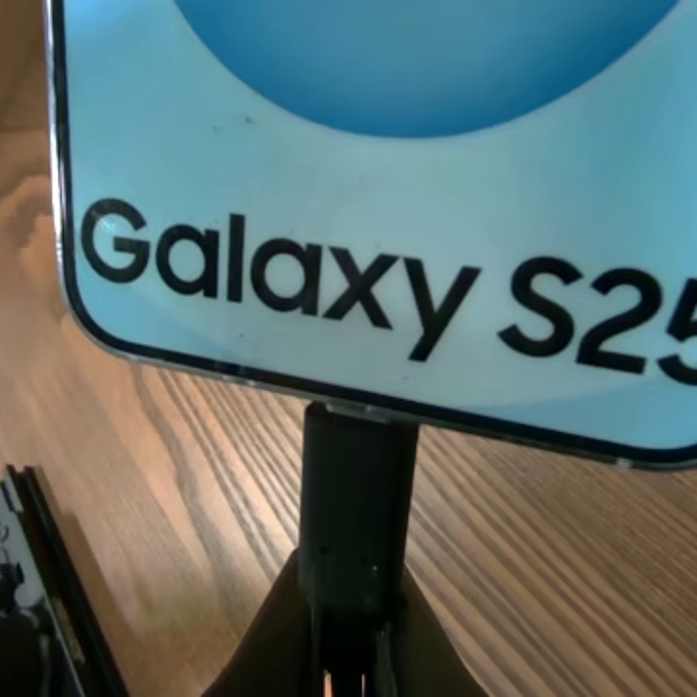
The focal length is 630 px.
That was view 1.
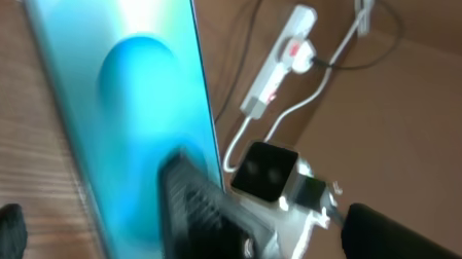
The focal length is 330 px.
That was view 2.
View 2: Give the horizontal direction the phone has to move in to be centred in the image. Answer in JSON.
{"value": "right"}
